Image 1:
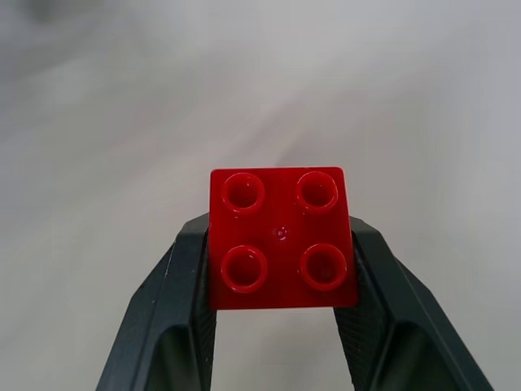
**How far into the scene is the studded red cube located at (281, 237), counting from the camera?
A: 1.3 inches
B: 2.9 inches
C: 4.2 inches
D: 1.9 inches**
B

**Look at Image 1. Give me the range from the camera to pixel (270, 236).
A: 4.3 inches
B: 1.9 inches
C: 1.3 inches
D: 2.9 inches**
D

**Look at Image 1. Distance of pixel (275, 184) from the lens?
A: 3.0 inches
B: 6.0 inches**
A

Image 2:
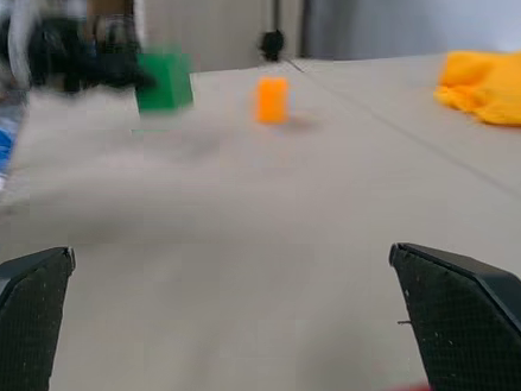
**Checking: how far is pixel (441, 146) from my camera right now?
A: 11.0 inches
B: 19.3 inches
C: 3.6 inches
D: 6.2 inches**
B

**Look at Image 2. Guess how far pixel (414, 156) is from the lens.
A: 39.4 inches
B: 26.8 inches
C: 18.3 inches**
C

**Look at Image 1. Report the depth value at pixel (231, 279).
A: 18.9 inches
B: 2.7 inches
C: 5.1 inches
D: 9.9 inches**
B

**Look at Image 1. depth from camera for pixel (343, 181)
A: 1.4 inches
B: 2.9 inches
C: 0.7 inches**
B

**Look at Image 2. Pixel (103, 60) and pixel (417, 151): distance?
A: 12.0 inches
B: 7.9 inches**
A

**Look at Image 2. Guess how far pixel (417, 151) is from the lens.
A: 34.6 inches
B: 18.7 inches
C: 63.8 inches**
B

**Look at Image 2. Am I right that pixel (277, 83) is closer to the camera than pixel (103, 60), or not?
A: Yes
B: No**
B

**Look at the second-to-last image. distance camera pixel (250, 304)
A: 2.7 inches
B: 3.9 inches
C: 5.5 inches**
A

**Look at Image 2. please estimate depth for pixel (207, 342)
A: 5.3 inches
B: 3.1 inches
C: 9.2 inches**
C

